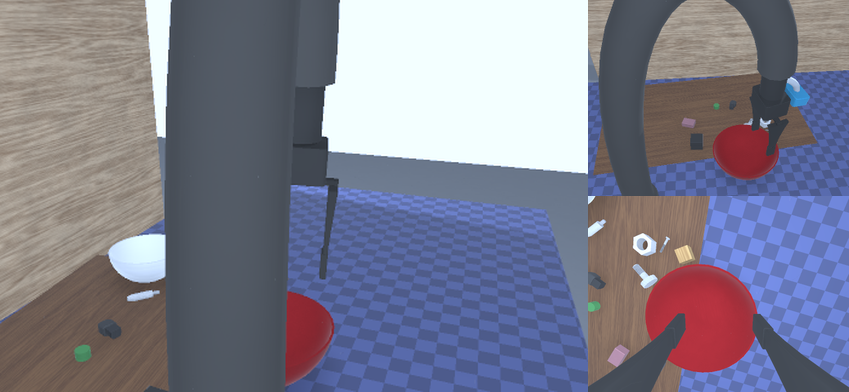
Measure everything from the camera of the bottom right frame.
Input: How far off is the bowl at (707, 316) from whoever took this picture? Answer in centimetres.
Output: 25.9 centimetres
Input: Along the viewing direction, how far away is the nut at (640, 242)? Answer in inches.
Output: 9.4 inches
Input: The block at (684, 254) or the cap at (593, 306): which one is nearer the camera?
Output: the block
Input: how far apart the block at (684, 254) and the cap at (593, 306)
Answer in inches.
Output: 8.5 inches
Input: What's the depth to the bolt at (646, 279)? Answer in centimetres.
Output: 23.0 centimetres
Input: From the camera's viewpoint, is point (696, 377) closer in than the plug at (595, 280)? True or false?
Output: false
